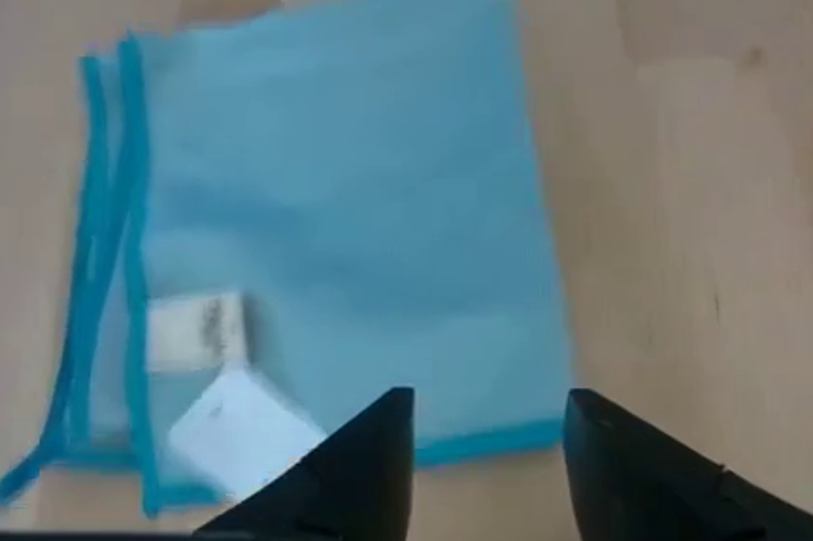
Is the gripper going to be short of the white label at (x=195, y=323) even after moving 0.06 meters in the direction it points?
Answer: yes
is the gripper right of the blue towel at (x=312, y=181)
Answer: yes
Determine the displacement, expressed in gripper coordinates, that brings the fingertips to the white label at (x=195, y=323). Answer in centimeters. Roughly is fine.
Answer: The hand-frame displacement from the fingertips to the white label at (x=195, y=323) is 10 centimeters to the left, 3 centimeters down and 12 centimeters forward.
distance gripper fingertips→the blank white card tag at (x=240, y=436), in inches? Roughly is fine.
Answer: The separation between the fingertips and the blank white card tag at (x=240, y=436) measures 5 inches.
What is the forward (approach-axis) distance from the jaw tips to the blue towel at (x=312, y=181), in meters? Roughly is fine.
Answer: The fingertips would draw level with the blue towel at (x=312, y=181) after a forward move of 0.15 meters.
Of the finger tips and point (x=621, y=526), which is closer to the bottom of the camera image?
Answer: Point (x=621, y=526) is nearer the bottom of the camera image than the finger tips.
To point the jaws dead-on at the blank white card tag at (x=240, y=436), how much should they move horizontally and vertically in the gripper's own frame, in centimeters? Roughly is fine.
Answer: The in-plane displacement from the gripper axis to the blank white card tag at (x=240, y=436) amounts to 8 centimeters to the left and 6 centimeters down.
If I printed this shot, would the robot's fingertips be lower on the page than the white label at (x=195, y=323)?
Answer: Yes.
